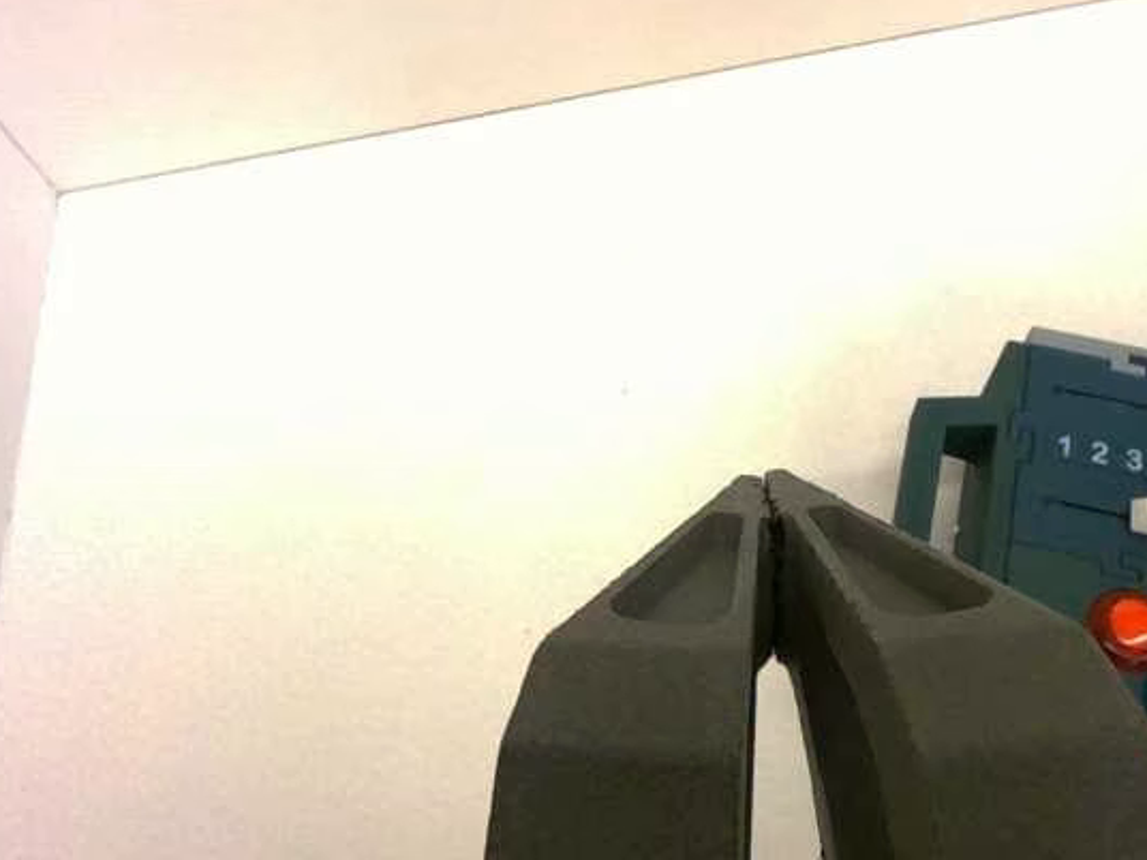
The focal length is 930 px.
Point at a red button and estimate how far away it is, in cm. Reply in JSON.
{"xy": [1124, 619], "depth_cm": 36.3}
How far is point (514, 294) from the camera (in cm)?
55.4
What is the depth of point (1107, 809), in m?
0.069
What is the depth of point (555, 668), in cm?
7.9
